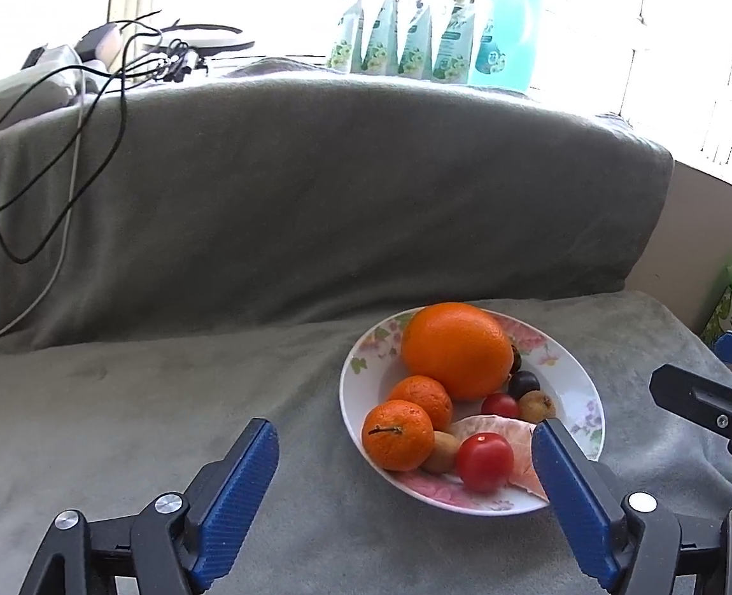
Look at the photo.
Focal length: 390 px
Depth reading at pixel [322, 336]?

Around 314 millimetres.

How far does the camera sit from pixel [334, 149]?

Around 283 millimetres.

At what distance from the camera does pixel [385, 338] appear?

Around 282 millimetres.

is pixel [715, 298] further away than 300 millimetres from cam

Yes.

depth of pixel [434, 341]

Around 239 millimetres.

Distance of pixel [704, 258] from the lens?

Around 478 millimetres.

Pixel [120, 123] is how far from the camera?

Around 227 millimetres.

